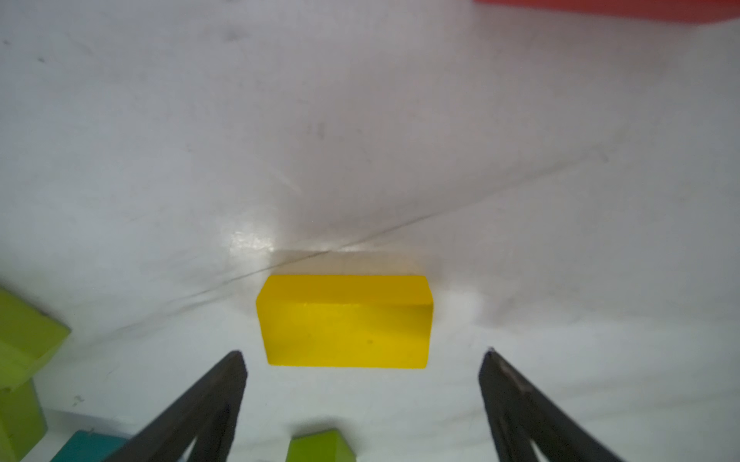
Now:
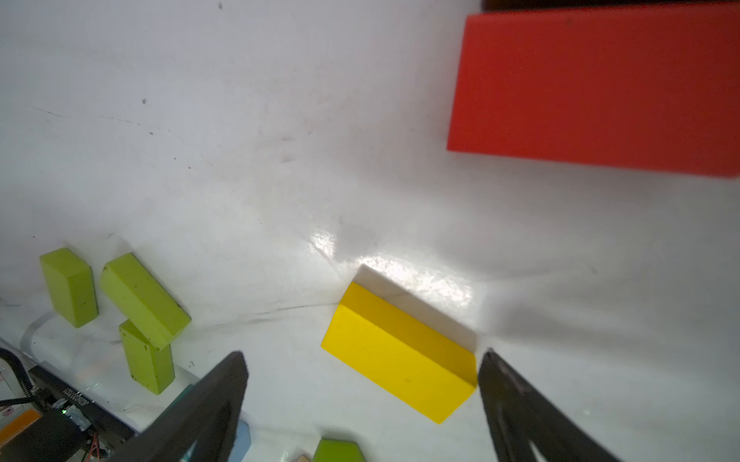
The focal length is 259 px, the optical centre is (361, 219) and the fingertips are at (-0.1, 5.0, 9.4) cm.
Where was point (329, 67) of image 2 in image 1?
out of view
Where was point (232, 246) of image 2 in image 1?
[140, 194]
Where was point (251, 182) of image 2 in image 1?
[175, 84]
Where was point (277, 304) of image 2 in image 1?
[223, 275]
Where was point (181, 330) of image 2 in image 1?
[52, 351]
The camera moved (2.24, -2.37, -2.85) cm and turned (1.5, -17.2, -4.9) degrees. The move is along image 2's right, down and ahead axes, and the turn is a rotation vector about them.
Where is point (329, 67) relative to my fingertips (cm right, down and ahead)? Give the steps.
Same point in image 1: out of view, so can't triangulate
Depth by eye ≈ 8.8 cm
Right of the camera ≈ -1.1 cm
Down from the camera ≈ -4.8 cm
From the fingertips = (right, down, depth) - fingertips = (-1.1, -4.8, 8.8) - (-0.1, 5.0, 9.4) = (-1.0, -9.8, -0.6) cm
Would closing now pinch that exact spot? no
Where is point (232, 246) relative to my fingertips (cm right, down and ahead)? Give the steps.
Same point in image 1: (140, 194)
Lens distortion: small
With the camera's turn undone = (140, 194) rotated by (-1.5, 17.2, 4.9) degrees = (252, 192)
Disparity in y = 192 - 246 = -54 px
Pixels from centre = 192 - 219 = -27 px
Depth = (focal length · move down - pixels from centre · move ahead) / disparity = (259 · (-2.37) - (-27) · (-2.85)) / (-54) = (-613.83 - 76.95) / (-54) = -690.78 / (-54) = 12.8 cm
Right of the camera = (x - centre x) · depth / focal length = (232 - 361) · 12.8 / 259 = -6.4 cm
Down from the camera = (y - centre y) · depth / focal length = (246 - 219) · 12.8 / 259 = 1.3 cm
From the fingertips = (right, down, depth) - fingertips = (-6.4, 1.3, 12.8) - (-0.1, 5.0, 9.4) = (-6.3, -3.7, 3.4) cm
Would closing now pinch that exact spot? no
